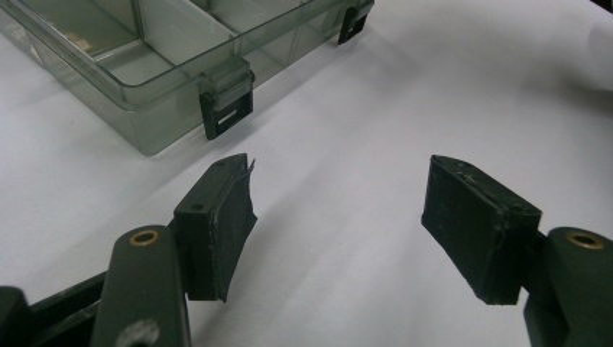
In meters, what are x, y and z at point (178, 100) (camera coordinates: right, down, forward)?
(-0.049, -0.028, 0.120)

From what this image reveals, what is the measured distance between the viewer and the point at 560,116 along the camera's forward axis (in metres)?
0.244

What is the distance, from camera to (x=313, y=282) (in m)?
0.125

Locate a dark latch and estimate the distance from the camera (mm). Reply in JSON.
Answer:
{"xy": [226, 109], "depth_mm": 137}

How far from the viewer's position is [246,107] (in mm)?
148

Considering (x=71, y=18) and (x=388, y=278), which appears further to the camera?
(x=71, y=18)

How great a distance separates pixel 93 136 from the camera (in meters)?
0.133

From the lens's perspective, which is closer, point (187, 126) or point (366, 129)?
point (187, 126)

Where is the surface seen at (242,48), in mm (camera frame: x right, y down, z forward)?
(-27, -53, 131)

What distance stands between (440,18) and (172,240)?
300 millimetres

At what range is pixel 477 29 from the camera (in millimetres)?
285

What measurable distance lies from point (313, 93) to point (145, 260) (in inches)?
5.63

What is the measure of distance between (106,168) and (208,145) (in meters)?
0.042

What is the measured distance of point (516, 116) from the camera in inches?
8.96

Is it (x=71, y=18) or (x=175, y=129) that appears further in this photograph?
(x=71, y=18)

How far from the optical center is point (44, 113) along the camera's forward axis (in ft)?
0.434

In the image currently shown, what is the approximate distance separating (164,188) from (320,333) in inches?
3.30

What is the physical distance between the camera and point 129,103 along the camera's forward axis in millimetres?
101
